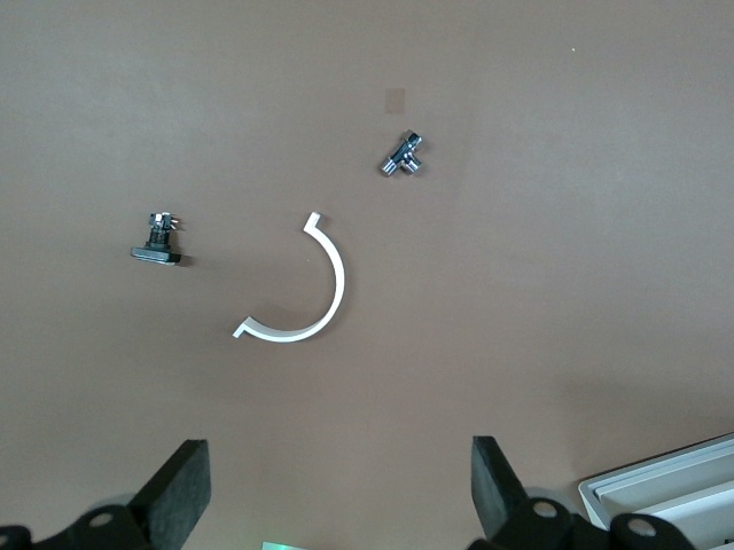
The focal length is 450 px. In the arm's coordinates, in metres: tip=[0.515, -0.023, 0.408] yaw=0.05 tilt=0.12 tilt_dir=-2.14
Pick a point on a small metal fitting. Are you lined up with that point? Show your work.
Small metal fitting: pixel (404, 159)
Spot straight below the gripper: (384, 269)
Error right in the picture ~ 0.026 m
Error up in the picture ~ 0.135 m
Picture right, in the arm's axes = (cos(yaw), sin(yaw)) = (cos(0.05), sin(0.05)) = (0.999, 0.050)
Picture up, in the arm's axes = (-sin(yaw), cos(yaw)) = (-0.050, 0.999)
Move = error right * picture right + error up * picture up = 0.026 * (0.999, 0.050) + 0.135 * (-0.050, 0.999) = (0.019, 0.136) m
Target = tip + move = (0.515, -0.023) + (0.019, 0.136) = (0.534, 0.113) m
Distance to move = sqrt(0.019**2 + 0.136**2) = 0.137 m
Lined up (within 0.02 m)? 0.137 >= 0.02, so no
